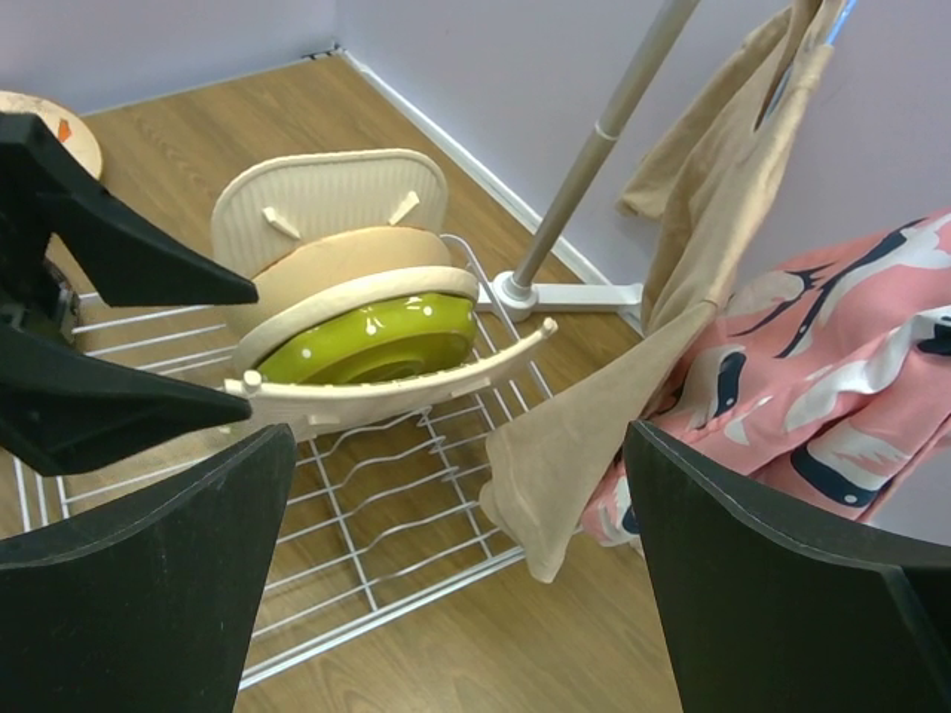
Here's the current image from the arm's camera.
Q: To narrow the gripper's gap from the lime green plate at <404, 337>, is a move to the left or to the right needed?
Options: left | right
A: left
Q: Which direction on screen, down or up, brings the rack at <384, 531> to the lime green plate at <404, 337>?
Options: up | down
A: up
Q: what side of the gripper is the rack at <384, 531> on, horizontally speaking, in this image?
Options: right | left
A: left
